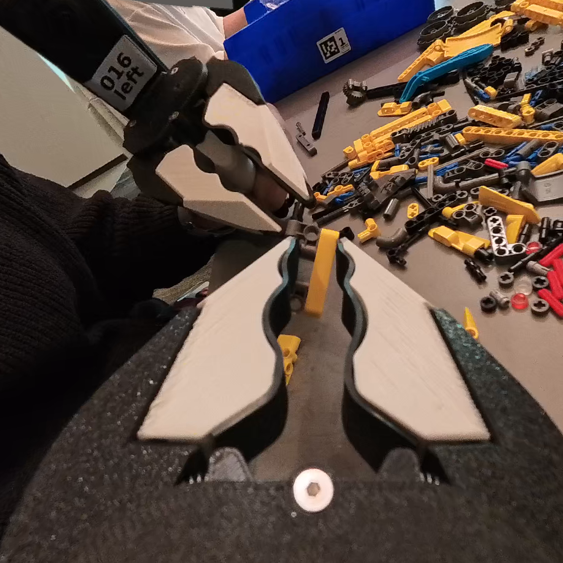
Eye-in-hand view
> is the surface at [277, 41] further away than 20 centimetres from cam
yes
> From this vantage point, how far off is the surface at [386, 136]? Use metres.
0.296
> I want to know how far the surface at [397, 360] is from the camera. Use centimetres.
7.7
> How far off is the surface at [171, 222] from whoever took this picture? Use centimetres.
36.8
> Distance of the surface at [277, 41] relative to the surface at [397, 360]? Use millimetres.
512
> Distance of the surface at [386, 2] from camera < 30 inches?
yes
